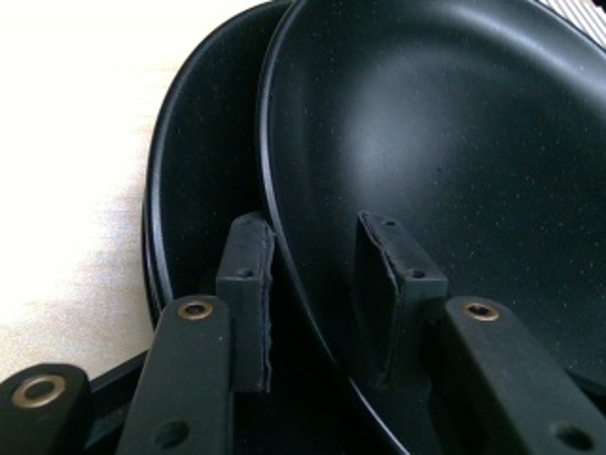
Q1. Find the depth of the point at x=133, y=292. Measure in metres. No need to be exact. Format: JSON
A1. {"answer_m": 0.12}

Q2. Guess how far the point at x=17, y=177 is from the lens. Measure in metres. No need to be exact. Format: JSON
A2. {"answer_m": 0.12}

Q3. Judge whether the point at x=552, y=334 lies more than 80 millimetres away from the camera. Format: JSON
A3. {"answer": true}

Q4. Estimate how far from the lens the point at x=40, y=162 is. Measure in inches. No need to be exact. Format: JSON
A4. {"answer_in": 5}

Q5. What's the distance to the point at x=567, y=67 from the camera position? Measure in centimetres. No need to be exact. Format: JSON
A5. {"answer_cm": 20}

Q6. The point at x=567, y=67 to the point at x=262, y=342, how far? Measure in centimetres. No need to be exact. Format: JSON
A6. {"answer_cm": 21}

